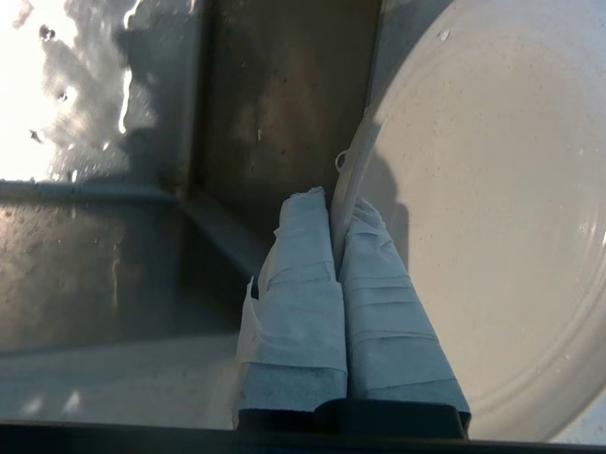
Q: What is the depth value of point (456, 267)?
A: 164 millimetres
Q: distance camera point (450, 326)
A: 170 millimetres
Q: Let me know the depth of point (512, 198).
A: 166 millimetres
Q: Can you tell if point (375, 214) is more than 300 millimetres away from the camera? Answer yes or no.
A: No
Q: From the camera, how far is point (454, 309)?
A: 169 millimetres
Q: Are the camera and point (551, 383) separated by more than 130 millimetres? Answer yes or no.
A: Yes
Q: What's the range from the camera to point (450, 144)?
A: 146 millimetres
